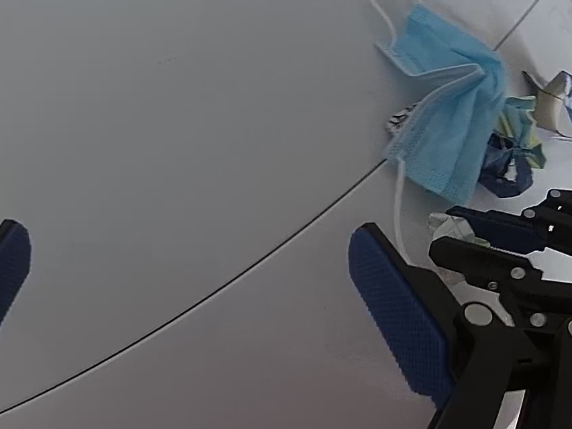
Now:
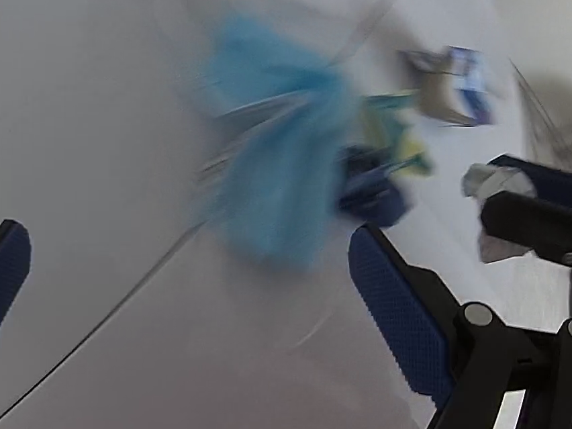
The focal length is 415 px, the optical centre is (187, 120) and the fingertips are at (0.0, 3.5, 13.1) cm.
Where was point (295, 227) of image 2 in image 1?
[455, 178]
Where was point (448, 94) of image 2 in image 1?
[555, 112]
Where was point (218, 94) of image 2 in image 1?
[407, 62]
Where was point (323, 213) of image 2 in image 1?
[479, 167]
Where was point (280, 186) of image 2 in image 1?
[454, 136]
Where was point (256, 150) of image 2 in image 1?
[440, 104]
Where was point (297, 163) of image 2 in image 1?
[468, 120]
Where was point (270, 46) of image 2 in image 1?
[452, 34]
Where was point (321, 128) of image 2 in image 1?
[490, 95]
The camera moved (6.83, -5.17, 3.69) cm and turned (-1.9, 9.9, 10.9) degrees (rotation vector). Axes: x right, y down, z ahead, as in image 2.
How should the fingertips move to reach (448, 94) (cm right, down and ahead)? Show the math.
Match in image 1: (555, 112)
Lens distortion: too large to triangulate
Depth by eye ~ 25.3 cm
Right of the camera ~ 18.6 cm
Down from the camera ~ -1.8 cm
From the fingertips = (right, down, depth) - fingertips = (18.6, -1.8, 25.3) - (0.0, 3.5, 13.1) = (18.6, -5.3, 12.2) cm
Between the fingers? no
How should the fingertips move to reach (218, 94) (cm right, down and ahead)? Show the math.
Match in image 1: (407, 62)
Lens distortion: too large to triangulate
Depth by eye ~ 21.6 cm
Right of the camera = (x - centre x) * depth / focal length = (218 - 187) * 21.6 / 415 = 1.6 cm
Down from the camera = (y - centre y) * depth / focal length = (94 - 120) * 21.6 / 415 = -1.4 cm
From the fingertips = (right, down, depth) - fingertips = (1.6, -1.4, 21.6) - (0.0, 3.5, 13.1) = (1.6, -4.9, 8.5) cm
Between the fingers? no
